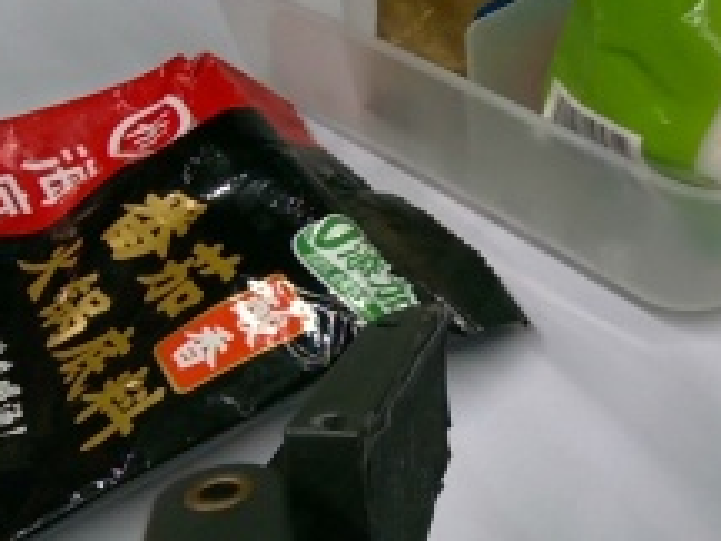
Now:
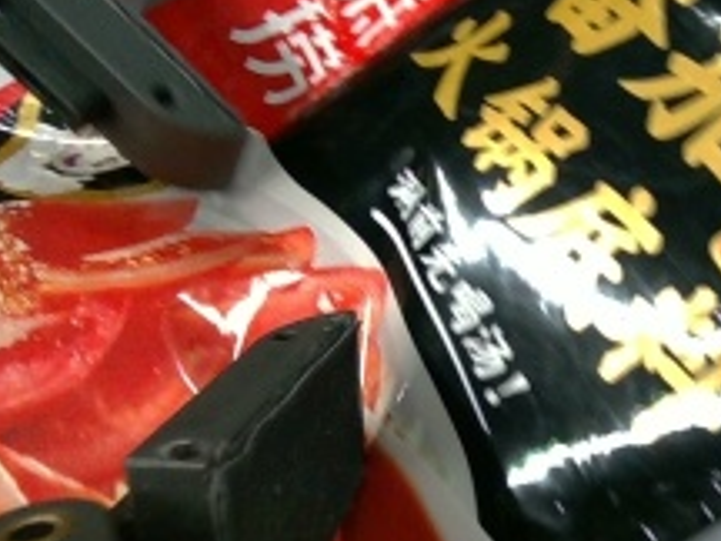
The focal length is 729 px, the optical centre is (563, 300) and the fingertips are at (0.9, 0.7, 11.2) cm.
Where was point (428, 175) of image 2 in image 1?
[3, 323]
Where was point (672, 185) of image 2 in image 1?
[145, 321]
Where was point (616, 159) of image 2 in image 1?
[121, 314]
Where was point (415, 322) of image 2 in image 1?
out of view
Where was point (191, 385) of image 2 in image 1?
out of view
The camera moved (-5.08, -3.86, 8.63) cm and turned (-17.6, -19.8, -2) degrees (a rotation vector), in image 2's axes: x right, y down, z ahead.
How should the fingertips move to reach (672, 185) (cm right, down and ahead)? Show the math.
In image 1: (145, 321)
Lens distortion: small
Without the rotation = (145, 321) rotated by (17.6, 19.8, 2) degrees = (429, 92)
Shift in x = 429 − 672 = -243 px
Pixels from centre = 429 − 563 = -134 px
Depth = (focal length × move right − pixels from centre × move ahead) / shift = (729 × (-5.08) − (-134) × 8.63) / (-243) = (-3703.32 − (-1156.42)) / (-243) = -2546.9 / (-243) = 10.5 cm
Right of the camera = (x − centre x) × depth / focal length = (672 − 563) × 10.5 / 729 = 1.6 cm
Down from the camera = (y − centre y) × depth / focal length = (185 − 300) × 10.5 / 729 = -1.7 cm
From the fingertips = (right, down, depth) − fingertips = (1.6, -1.7, 10.5) − (0.9, 0.7, 11.2) = (0.7, -2.4, -0.7) cm
If I closed now, would that point be between the fingertips? no
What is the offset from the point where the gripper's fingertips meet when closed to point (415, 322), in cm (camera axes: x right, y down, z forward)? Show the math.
In image 1: out of view, so can't triangulate
Estimated depth ≈ 9.9 cm
Right of the camera = (x − centre x) × depth / focal length = (415 − 563) × 9.9 / 729 = -2.0 cm
Down from the camera = (y − centre y) × depth / focal length = (322 − 300) × 9.9 / 729 = 0.3 cm
From the fingertips = (right, down, depth) − fingertips = (-2.0, 0.3, 9.9) − (0.9, 0.7, 11.2) = (-2.9, -0.4, -1.3) cm
If I closed now, would that point be between the fingertips? maybe
